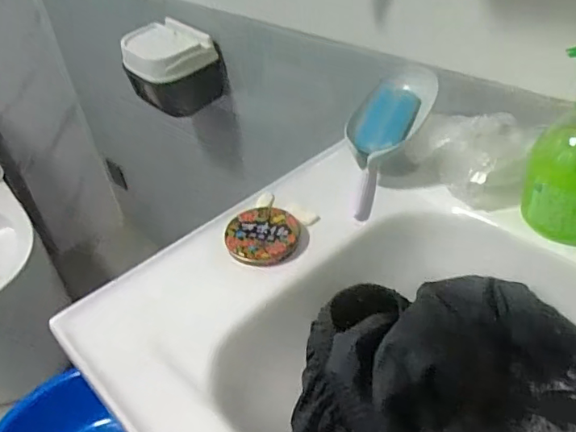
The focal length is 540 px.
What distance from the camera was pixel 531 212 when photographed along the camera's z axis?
1.589 ft

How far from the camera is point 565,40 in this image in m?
0.608

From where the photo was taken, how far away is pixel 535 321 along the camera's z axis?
48.6 centimetres

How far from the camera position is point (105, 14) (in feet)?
5.216

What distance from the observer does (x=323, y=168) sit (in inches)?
22.55

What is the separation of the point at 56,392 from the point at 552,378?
0.790m

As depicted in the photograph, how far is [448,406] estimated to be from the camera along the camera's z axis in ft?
1.284

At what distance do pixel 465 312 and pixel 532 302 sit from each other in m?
0.059

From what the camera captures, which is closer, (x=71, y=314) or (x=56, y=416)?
(x=71, y=314)

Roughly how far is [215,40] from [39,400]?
672mm

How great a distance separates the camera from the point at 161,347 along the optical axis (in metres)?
0.468

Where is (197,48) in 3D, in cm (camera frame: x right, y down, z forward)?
(-15.0, -27.6, 88.4)

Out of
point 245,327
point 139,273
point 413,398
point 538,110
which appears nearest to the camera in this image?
point 413,398

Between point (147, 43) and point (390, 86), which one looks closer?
point (390, 86)

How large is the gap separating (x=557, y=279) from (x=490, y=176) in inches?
5.05

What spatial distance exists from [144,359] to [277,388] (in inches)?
4.58

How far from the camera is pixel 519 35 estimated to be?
61.5 centimetres

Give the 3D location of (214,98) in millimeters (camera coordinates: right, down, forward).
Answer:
(-131, -210, 961)

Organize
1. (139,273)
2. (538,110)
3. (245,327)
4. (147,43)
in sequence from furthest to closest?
(147,43) → (538,110) → (139,273) → (245,327)

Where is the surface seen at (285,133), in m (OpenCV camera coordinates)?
(-0.004, -0.165, 1.067)

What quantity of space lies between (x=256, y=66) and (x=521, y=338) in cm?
68.4

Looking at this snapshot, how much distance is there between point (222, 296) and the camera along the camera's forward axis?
19.72 inches

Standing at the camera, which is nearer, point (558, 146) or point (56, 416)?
point (558, 146)
